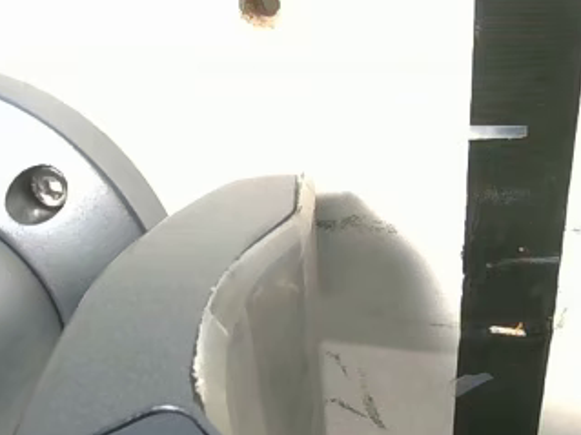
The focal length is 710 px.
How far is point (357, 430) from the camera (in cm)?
18.7
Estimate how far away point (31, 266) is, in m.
0.156
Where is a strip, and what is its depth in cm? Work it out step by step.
Pixel: (527, 179)
Opposite edges: (467, 198), (565, 209)
Apparent size = √((565 − 467)² + (209 − 198)²) = 99 px
Real size ≈ 2.0 cm
Distance from the camera = focal length × real size ÷ apparent size = 710 × 2.0 ÷ 99 = 14.3 cm
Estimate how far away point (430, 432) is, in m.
0.183
